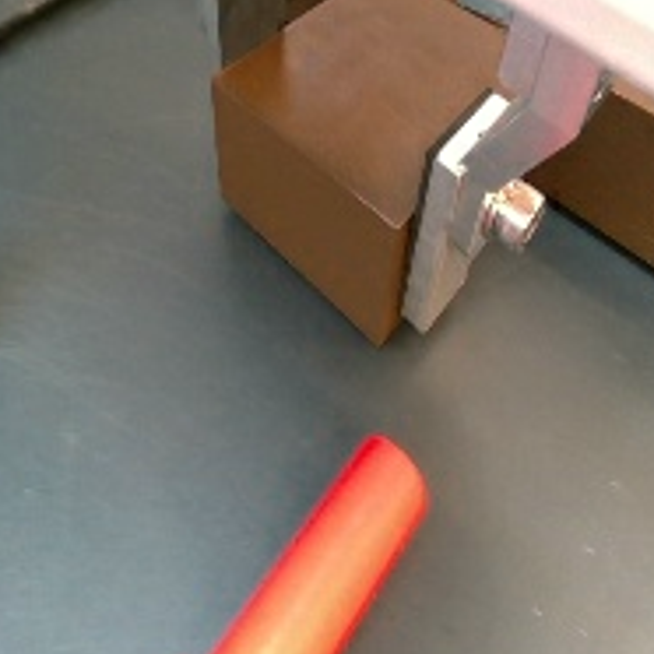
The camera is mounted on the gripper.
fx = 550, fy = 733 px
nearer of the point at x=437, y=107 and the point at x=479, y=121	the point at x=479, y=121
d(the point at x=100, y=100, the point at x=441, y=40)	12 cm
the point at x=100, y=100 depth value	19 cm
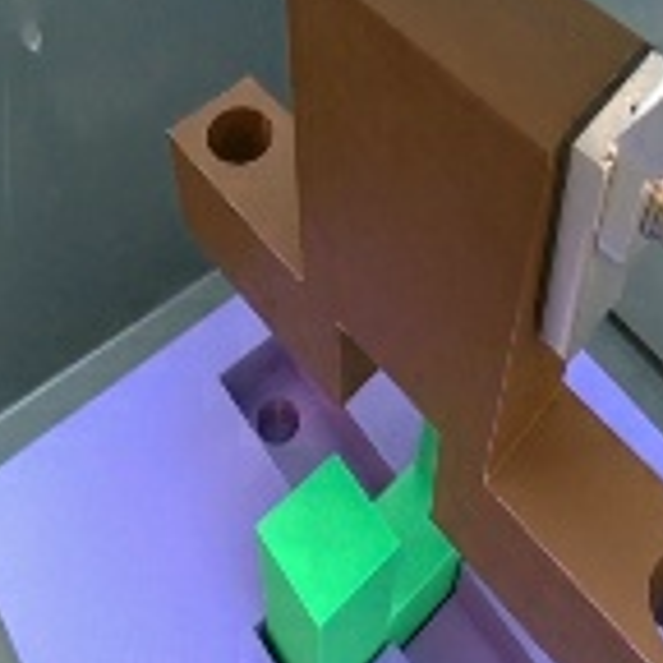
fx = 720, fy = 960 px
nearer of the point at x=481, y=89 and the point at x=315, y=218	the point at x=481, y=89
d(the point at x=361, y=122, the point at x=430, y=476)	15 cm
the point at x=163, y=154 depth value	36 cm
